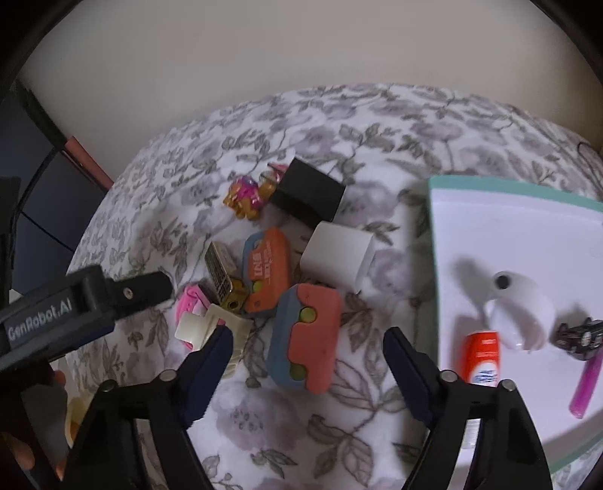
Q: distance between the white cube adapter @ 339,260 and the orange-and-blue car-shaped eraser @ 306,339? [centimetres] Tell me briefly.
Around 5.4 cm, point to point.
Which is closer to the camera if you compare the teal-rimmed white tray @ 489,184 and the orange tube @ 482,354? Tell me briefly.
the orange tube
I'm curious how wide the orange-and-blue car-shaped eraser @ 306,339 is. [centimetres] Tell me briefly.
About 4.1 cm.
Give me the range from the camera to the orange-and-blue car-shaped eraser @ 306,339. [centimetres] Tell me briefly.
It's 13.5 cm away.
